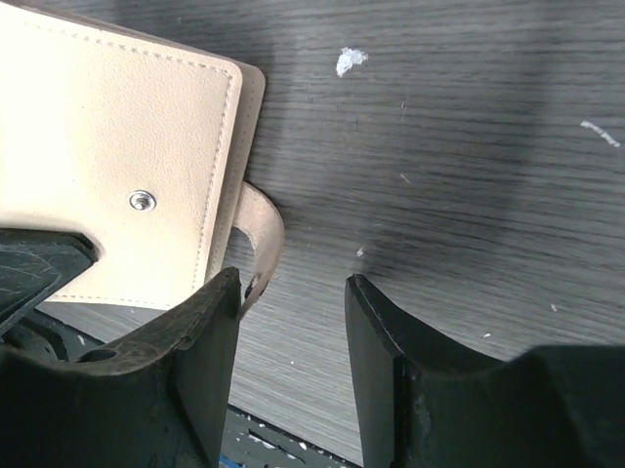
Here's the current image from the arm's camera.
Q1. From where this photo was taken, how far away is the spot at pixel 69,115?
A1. Approx. 121 mm

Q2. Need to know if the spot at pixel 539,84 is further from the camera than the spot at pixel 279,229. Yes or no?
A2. No

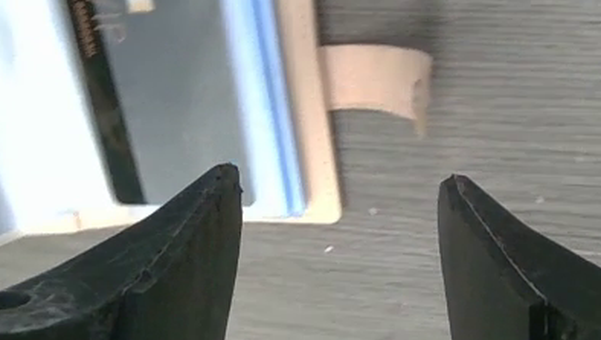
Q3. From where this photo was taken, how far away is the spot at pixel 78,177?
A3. Approx. 249 mm

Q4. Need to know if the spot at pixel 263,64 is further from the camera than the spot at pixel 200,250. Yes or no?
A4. Yes

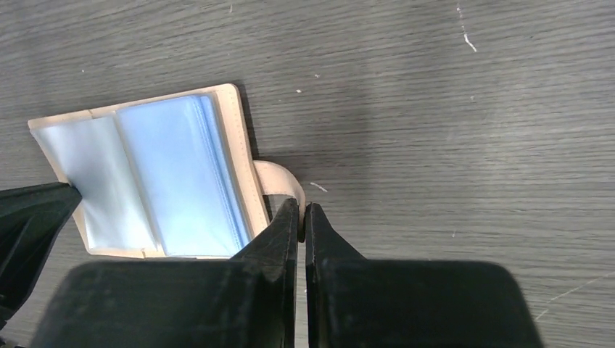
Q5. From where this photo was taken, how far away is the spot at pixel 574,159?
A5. Approx. 133 mm

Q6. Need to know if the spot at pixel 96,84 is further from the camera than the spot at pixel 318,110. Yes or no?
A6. Yes

